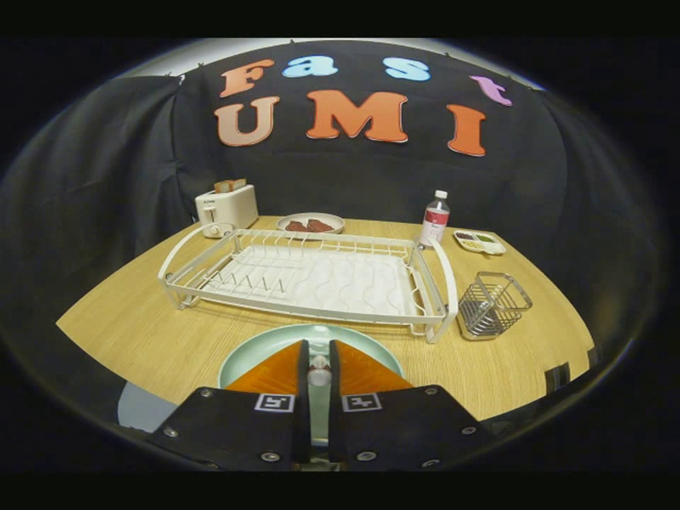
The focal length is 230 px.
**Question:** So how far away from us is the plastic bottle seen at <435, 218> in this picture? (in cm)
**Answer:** about 53.0 centimeters

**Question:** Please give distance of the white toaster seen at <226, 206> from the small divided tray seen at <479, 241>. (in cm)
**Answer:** about 73.5 centimeters

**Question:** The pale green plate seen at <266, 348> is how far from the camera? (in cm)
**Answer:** about 25.6 centimeters

